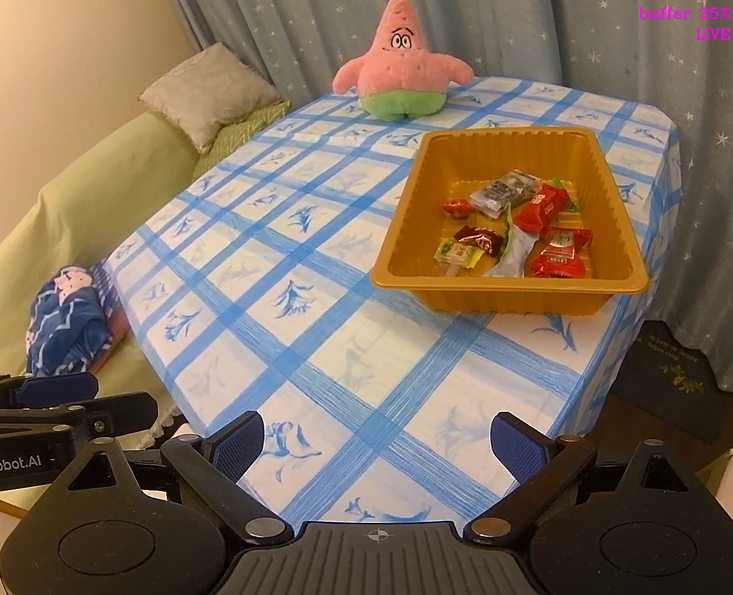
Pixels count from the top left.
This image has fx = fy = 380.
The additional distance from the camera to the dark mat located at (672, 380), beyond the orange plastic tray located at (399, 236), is 535 mm.
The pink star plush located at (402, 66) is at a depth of 576 mm.
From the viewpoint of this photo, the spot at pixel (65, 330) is 874 mm away.
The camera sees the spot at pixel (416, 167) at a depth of 410 mm.
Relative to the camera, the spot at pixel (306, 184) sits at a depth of 597 mm.
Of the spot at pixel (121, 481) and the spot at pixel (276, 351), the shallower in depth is the spot at pixel (121, 481).
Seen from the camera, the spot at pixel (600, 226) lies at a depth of 314 mm.
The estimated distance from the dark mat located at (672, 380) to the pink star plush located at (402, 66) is 1111 mm.
